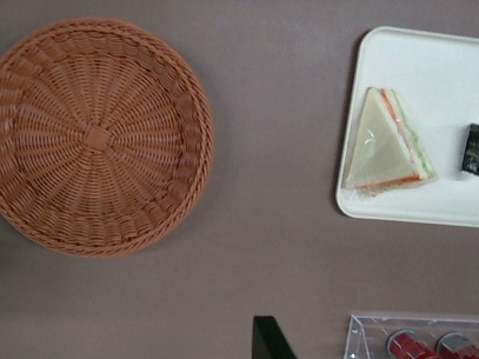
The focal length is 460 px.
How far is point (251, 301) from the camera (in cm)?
67.2
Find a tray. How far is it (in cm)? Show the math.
Pixel: (458, 82)
Endpoints: (446, 223), (461, 37)
Span in pixels = √((461 - 446)² + (223 - 37)²) = 187 px
True span ≈ 26.8 cm
Depth = focal length · true span / span in pixels = 460 · 26.8 / 187 = 65.9 cm
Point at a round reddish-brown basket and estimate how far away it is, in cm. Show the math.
Pixel: (92, 126)
Endpoints: (92, 19), (92, 256)
Span in pixels = 256 - 19 = 237 px
True span ≈ 29.2 cm
Depth = focal length · true span / span in pixels = 460 · 29.2 / 237 = 56.7 cm
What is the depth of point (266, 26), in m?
0.61
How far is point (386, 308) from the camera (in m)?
0.69
